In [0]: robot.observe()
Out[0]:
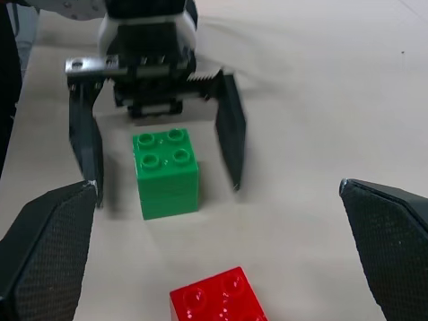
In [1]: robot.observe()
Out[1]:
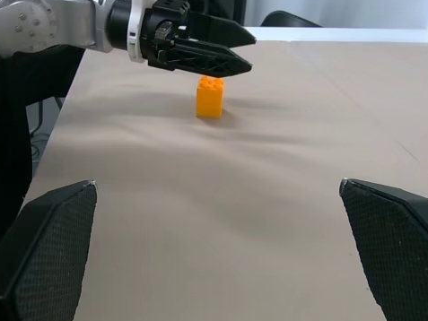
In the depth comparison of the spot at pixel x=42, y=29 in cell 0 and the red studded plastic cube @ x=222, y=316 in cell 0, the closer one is the red studded plastic cube @ x=222, y=316 in cell 0.
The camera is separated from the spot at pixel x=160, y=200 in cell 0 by 18.5cm.
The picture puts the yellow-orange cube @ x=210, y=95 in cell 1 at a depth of 39.9cm.
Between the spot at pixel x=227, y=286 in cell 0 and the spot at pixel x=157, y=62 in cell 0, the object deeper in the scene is the spot at pixel x=157, y=62 in cell 0.
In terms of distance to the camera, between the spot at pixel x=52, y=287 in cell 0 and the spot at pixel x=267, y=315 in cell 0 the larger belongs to the spot at pixel x=267, y=315 in cell 0.
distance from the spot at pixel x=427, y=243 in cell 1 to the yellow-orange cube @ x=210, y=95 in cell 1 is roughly 34.2cm
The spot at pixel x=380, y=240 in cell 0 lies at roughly 8.6cm from the camera.
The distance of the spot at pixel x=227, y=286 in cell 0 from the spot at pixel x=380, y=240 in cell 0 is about 6.9cm.
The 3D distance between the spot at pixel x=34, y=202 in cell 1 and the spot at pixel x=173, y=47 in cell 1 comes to 26.8cm.
